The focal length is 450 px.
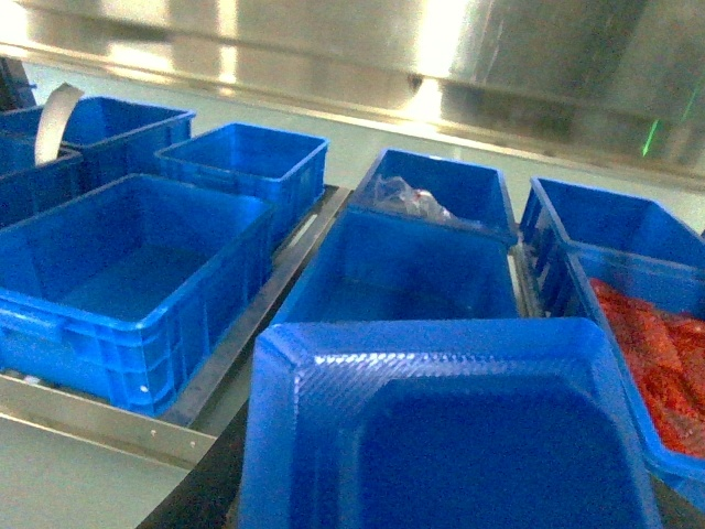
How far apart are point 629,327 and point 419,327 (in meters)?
0.841

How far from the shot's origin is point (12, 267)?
2.193ft

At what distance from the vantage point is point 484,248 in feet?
2.877

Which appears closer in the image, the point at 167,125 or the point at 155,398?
the point at 155,398

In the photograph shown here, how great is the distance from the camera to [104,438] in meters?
0.635

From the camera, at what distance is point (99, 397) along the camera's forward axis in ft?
2.028

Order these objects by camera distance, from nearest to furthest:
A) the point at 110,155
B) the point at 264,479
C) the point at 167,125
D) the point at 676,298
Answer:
1. the point at 264,479
2. the point at 676,298
3. the point at 110,155
4. the point at 167,125

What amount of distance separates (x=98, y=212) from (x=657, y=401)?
3.179 ft

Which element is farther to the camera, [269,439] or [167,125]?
[167,125]

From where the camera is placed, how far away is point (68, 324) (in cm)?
53.4

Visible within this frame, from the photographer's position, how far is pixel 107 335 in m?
0.529

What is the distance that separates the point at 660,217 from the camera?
1.157 m

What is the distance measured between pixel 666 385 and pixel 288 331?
77.7 cm

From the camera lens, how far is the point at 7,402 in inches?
24.98

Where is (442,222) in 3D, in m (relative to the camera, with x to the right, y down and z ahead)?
(0.157, -0.106, 0.886)

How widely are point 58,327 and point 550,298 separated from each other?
0.841 meters

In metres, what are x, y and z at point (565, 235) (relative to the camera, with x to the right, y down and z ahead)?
(0.408, -0.081, 0.894)
